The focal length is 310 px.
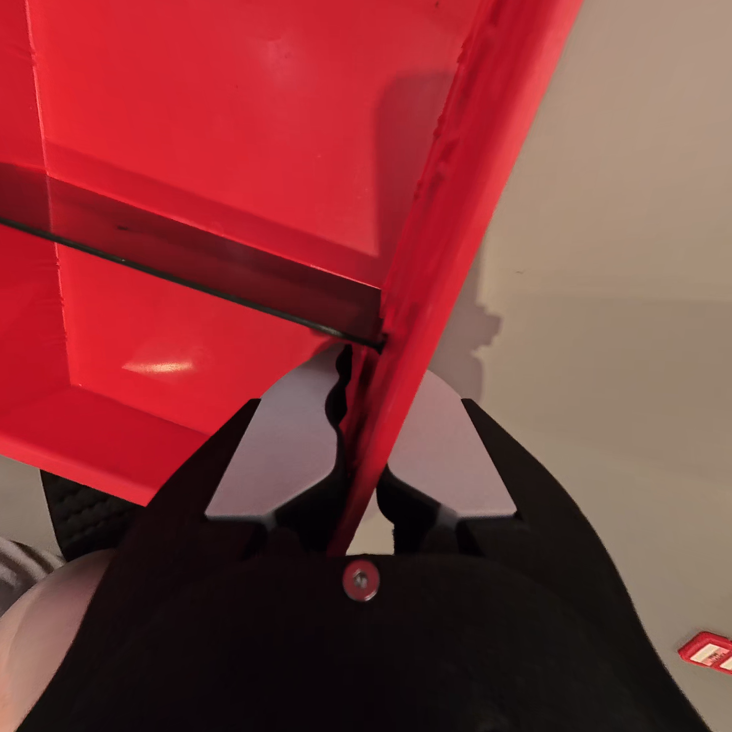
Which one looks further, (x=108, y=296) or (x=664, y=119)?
(x=108, y=296)

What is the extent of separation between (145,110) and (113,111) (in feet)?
0.052

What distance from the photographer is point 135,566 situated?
0.182 ft

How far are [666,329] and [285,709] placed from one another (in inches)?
7.59

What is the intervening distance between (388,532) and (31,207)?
249mm

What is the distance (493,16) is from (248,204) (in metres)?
0.109

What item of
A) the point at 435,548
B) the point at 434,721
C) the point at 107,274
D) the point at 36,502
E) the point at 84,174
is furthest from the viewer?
the point at 36,502

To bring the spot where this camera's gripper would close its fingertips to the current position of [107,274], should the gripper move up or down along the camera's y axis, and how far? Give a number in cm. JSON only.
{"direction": "up", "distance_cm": 4.4}

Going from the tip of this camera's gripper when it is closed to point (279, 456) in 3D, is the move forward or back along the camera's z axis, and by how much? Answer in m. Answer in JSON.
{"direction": "back", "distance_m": 0.068}

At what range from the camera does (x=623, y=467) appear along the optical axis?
6.81 inches

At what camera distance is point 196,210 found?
147 mm

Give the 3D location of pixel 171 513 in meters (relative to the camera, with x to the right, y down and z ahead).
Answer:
(-0.040, 0.031, 0.064)

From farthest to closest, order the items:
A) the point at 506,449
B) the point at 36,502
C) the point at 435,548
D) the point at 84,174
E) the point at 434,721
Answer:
the point at 36,502 > the point at 84,174 > the point at 506,449 > the point at 435,548 > the point at 434,721

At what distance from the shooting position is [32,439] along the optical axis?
0.171 m

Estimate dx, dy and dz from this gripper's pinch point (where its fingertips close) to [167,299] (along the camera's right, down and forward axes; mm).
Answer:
(-108, -30, 25)

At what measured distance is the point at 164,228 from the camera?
131 millimetres

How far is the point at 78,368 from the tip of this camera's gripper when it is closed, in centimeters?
19.1

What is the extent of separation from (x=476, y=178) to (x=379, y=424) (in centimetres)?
5.3

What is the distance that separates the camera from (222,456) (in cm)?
7.7

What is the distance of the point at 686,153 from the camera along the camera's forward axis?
0.119 meters

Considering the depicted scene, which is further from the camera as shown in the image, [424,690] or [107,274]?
[107,274]

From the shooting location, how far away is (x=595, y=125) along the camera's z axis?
0.120 m

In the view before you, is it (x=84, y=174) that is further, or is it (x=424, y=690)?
(x=84, y=174)

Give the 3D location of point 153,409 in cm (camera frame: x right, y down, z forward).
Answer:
(-14.0, 2.9, 20.2)

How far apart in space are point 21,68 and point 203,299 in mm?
113

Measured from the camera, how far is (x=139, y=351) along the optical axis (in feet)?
0.613

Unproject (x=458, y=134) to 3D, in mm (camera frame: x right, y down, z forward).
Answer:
(23, -58, 76)
